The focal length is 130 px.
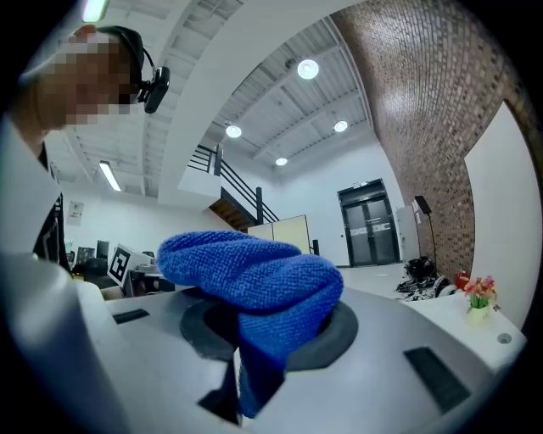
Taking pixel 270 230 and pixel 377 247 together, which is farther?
pixel 377 247

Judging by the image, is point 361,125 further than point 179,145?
Yes

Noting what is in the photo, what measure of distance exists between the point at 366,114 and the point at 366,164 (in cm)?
205.6

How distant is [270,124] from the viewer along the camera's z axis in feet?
15.979

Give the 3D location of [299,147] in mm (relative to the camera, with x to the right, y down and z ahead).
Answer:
(1478, -3586, 6358)

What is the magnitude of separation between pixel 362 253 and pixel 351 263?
1.918ft

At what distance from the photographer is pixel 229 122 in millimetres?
4104

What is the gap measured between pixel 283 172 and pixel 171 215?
615.0cm

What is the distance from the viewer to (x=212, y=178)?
3.174 meters

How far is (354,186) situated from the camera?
483.2 cm

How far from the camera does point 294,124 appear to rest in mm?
4891

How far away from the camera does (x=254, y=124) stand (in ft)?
15.736

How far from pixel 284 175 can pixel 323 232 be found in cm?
397.6

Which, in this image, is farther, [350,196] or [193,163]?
[350,196]

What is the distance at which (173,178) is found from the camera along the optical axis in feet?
6.774

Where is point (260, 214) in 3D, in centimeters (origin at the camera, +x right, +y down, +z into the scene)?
(-36.9, 1.0, 442.9)

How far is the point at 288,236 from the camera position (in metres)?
2.870
